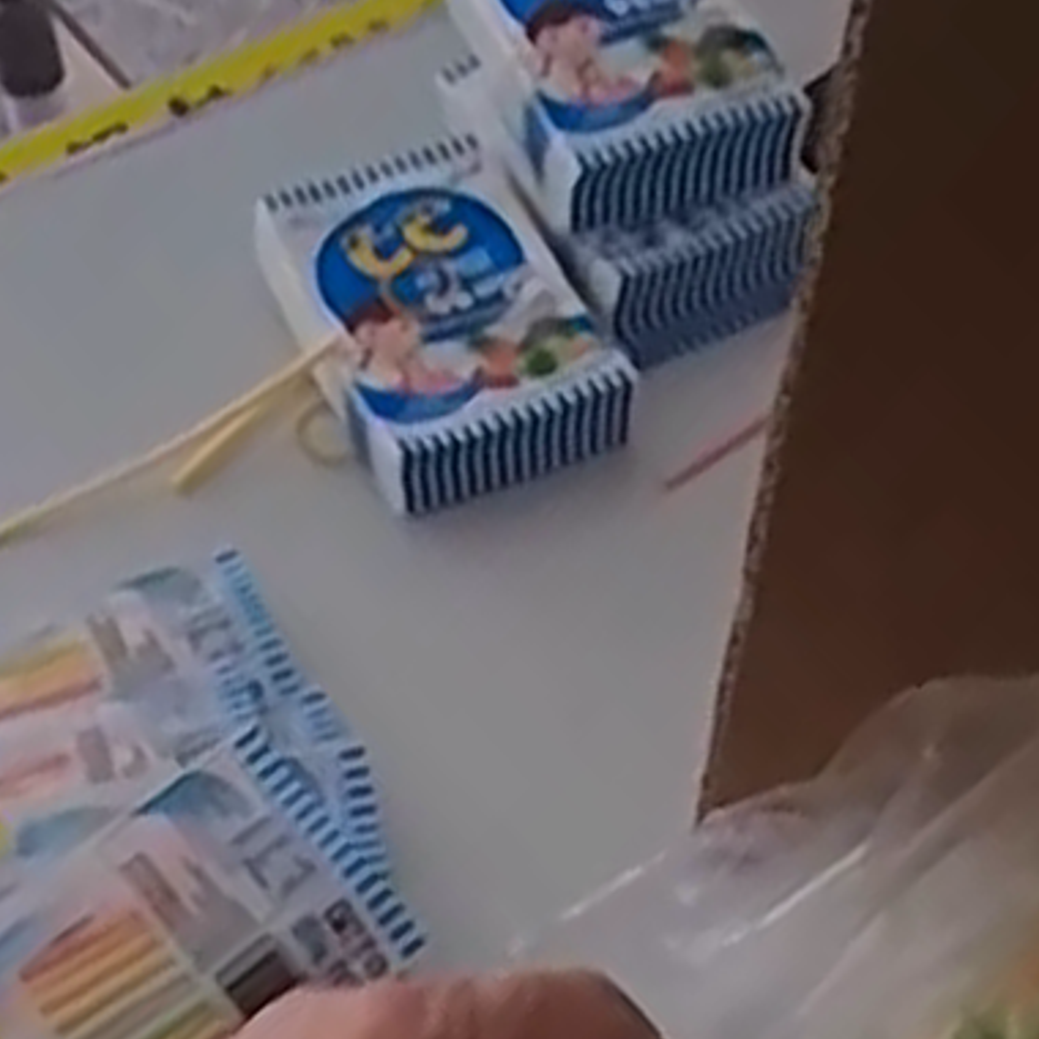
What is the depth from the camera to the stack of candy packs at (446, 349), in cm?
56.0
